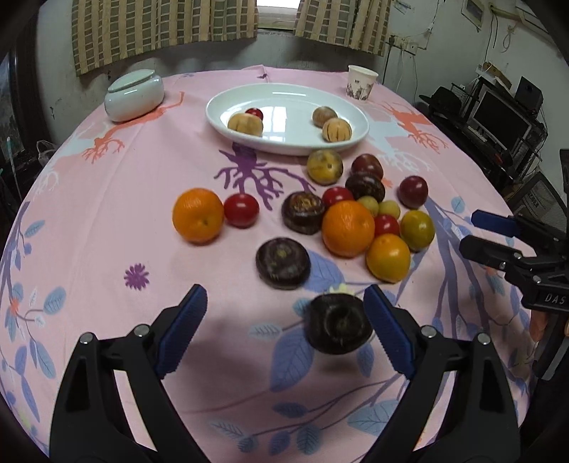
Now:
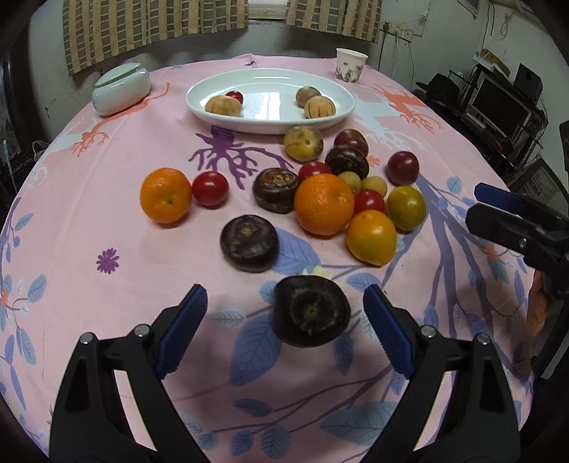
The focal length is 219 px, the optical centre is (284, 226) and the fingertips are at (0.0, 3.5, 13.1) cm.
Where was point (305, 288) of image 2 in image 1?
[337, 304]
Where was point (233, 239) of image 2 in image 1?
[270, 260]
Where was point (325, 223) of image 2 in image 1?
[351, 246]
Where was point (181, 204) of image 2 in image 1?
[216, 225]
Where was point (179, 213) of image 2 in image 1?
[212, 233]
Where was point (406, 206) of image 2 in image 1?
[417, 229]
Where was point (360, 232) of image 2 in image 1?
[379, 254]
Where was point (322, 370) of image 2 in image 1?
[348, 374]
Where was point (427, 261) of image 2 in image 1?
[433, 277]
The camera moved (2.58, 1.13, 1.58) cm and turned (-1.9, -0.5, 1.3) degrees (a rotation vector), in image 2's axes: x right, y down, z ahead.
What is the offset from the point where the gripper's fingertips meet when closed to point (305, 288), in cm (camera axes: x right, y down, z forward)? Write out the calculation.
In image 1: (337, 304)
Lens distortion: too large to triangulate
Estimated depth ≈ 12.4 cm
Right of the camera = (x − centre x) × depth / focal length = (305 − 284) × 12.4 / 219 = 1.2 cm
Down from the camera = (y − centre y) × depth / focal length = (288 − 226) × 12.4 / 219 = 3.5 cm
From the fingertips = (right, down, depth) − fingertips = (1.2, 3.5, 12.4) − (0.0, 3.5, 13.1) = (1.2, 0.0, -0.7) cm
Is that point where the fingertips would close? yes
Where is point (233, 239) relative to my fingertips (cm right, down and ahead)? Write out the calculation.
In image 1: (270, 260)
Lens distortion: small
Without the rotation = (270, 260) rotated by (1.9, 0.5, -1.3) degrees = (273, 253)
Disparity in x = 273 − 233 = 40 px
Pixels from centre = 273 − 284 = -11 px
Depth = (focal length × move right − pixels from centre × move ahead) / disparity = (219 × 2.58 − (-11) × 1.58) / 40 = (565.02 − (-17.38)) / 40 = 582.4 / 40 = 14.6 cm
Right of the camera = (x − centre x) × depth / focal length = (233 − 284) × 14.6 / 219 = -3.4 cm
Down from the camera = (y − centre y) × depth / focal length = (239 − 226) × 14.6 / 219 = 0.9 cm
From the fingertips = (right, down, depth) − fingertips = (-3.4, 0.9, 14.6) − (0.0, 3.5, 13.1) = (-3.4, -2.6, 1.5) cm
Is that point where the fingertips would close? no
